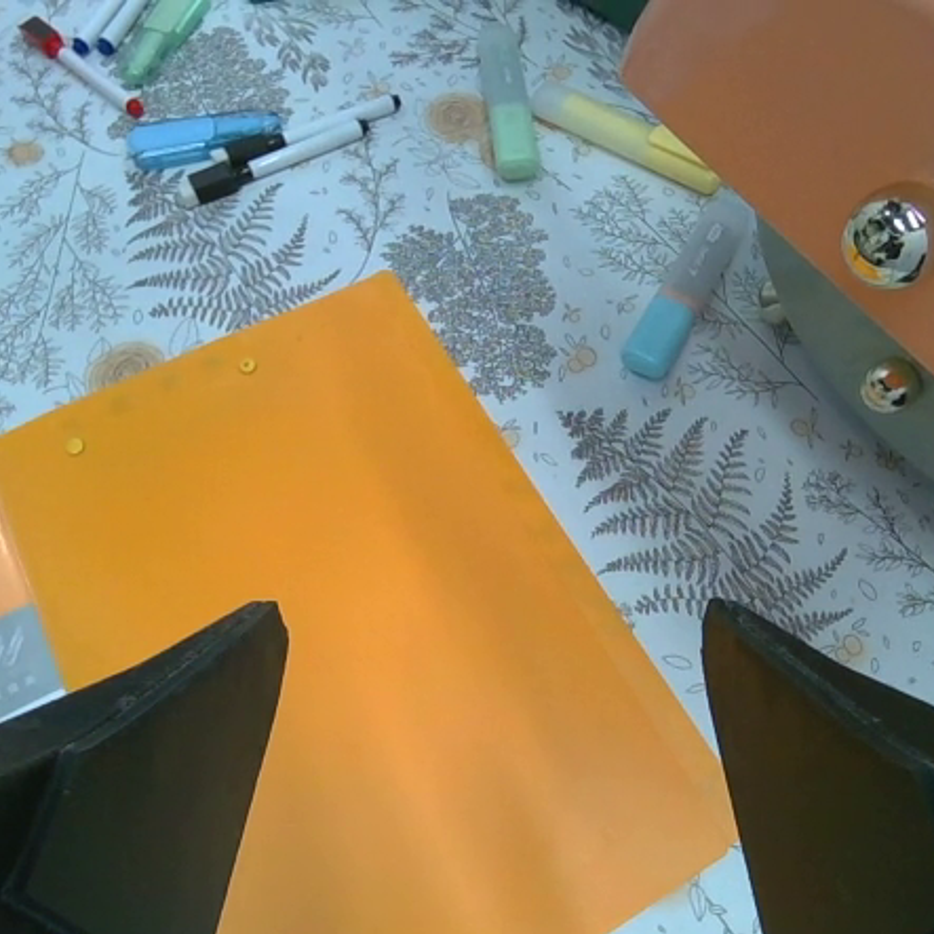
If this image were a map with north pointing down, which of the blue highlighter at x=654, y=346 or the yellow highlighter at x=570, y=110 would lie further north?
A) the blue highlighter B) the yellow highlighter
A
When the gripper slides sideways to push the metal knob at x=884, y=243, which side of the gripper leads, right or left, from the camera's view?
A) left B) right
B
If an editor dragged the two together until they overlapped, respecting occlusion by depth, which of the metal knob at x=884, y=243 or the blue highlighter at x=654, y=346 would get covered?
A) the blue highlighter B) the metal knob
A
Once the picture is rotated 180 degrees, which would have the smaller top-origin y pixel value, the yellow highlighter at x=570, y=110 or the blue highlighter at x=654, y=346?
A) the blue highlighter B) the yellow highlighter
A
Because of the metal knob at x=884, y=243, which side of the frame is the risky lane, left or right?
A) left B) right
B
